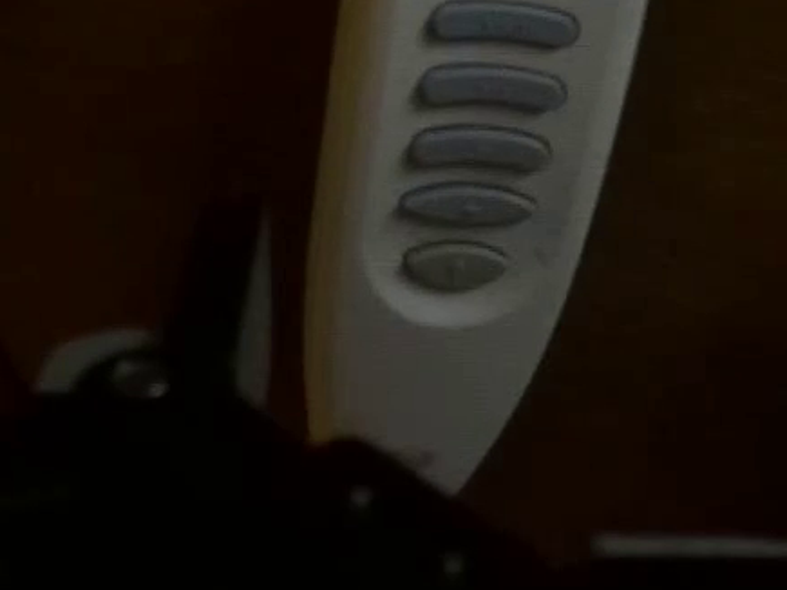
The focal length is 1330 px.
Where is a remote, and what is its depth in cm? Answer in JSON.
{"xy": [489, 163], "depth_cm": 22.8}
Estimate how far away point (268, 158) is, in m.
0.24
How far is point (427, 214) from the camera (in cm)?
23.0
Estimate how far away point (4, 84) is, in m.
0.23
